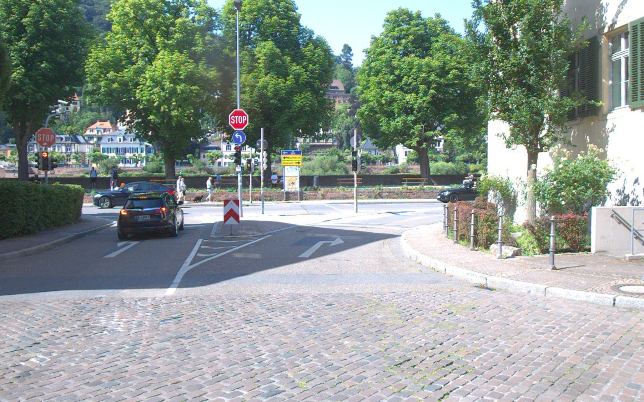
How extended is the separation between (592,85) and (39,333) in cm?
1335

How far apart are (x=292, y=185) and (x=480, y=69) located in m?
29.5

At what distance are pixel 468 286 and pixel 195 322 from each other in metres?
4.65

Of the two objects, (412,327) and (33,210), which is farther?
(33,210)

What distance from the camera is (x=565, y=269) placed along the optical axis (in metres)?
10.0

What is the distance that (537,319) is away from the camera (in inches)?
274

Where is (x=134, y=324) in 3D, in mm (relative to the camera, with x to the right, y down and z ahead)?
(-2206, 1385, 6808)

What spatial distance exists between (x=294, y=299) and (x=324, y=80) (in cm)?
3940

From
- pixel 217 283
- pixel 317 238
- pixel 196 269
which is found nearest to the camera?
pixel 217 283

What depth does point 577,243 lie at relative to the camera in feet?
39.7

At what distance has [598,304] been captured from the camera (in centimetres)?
791

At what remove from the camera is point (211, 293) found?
348 inches

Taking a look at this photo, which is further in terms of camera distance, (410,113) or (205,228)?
(410,113)

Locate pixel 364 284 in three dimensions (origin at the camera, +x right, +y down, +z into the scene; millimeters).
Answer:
(708, 1325, 9601)

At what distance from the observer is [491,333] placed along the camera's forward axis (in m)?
6.21

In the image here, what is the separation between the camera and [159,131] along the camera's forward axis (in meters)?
46.8

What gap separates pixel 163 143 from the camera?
156 ft

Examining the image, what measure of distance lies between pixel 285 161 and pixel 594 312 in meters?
35.9

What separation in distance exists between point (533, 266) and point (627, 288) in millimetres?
2293

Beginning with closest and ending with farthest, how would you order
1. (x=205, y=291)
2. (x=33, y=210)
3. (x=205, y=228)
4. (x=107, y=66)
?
(x=205, y=291), (x=33, y=210), (x=205, y=228), (x=107, y=66)

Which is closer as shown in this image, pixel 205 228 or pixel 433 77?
pixel 205 228

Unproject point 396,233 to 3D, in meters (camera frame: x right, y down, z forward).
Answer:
(2.65, 1.08, 20.39)

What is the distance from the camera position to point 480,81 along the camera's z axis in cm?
1466
